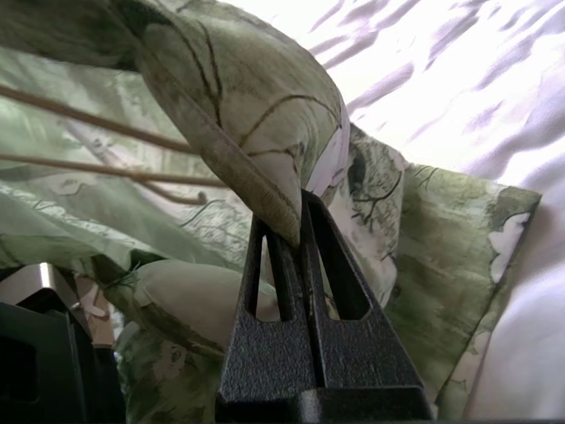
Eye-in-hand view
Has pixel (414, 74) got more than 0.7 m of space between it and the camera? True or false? False.
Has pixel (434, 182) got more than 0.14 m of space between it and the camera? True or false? True.
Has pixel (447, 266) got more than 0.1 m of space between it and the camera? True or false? True.
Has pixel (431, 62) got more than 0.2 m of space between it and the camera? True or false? True.
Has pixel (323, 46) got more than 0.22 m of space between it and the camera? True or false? True.
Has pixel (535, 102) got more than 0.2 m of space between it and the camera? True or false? True.
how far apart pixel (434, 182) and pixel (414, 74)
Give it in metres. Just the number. 0.111
